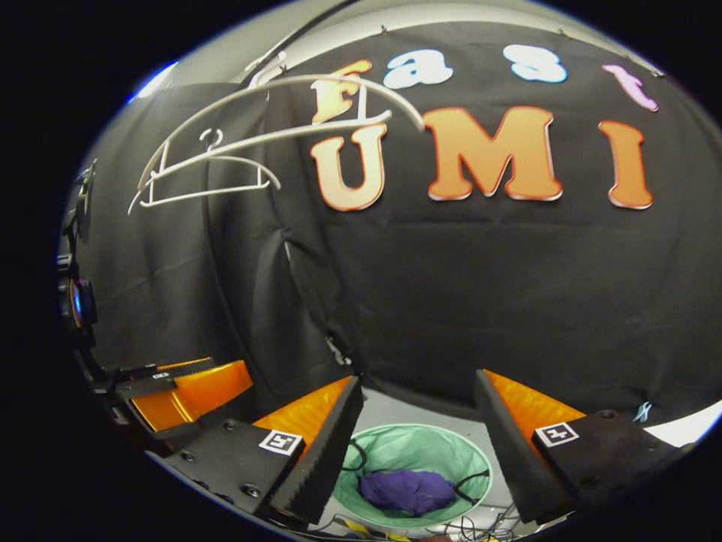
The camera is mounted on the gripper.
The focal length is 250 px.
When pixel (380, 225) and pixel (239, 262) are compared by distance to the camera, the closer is pixel (380, 225).
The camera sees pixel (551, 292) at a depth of 0.481 meters.
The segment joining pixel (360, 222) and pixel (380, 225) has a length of 0.079 meters.
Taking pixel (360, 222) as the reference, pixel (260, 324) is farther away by 0.165 meters.
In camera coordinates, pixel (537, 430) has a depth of 0.053 meters.
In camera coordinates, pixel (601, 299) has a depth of 0.392 meters.
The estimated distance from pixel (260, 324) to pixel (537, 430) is 1.032 meters.
